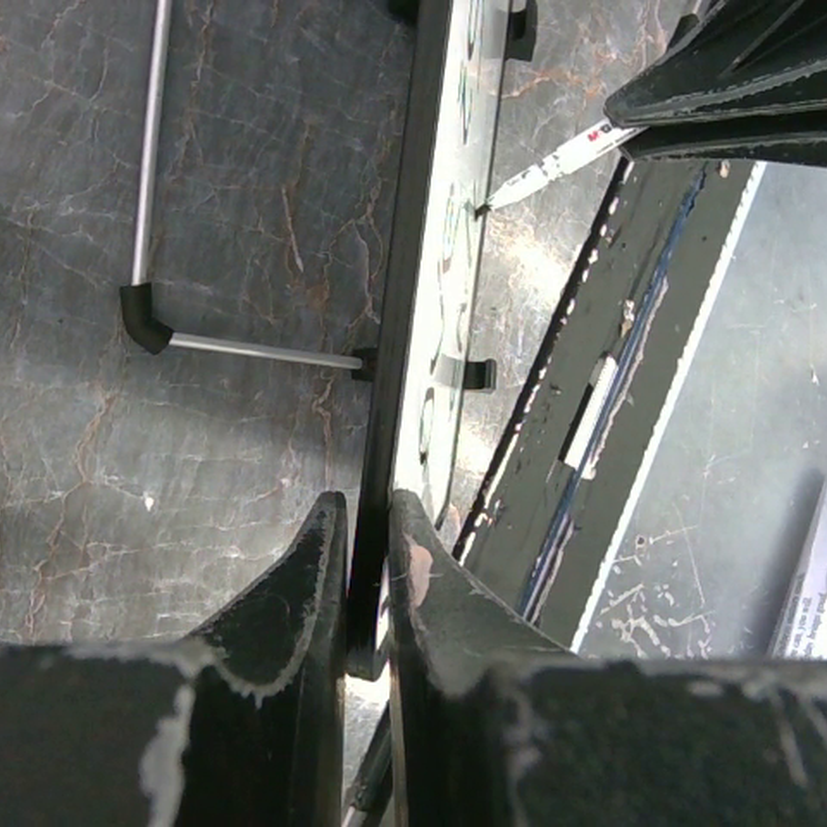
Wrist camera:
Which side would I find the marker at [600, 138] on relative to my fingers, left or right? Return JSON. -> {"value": "right"}
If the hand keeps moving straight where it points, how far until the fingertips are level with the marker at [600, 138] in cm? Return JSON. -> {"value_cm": 15.3}
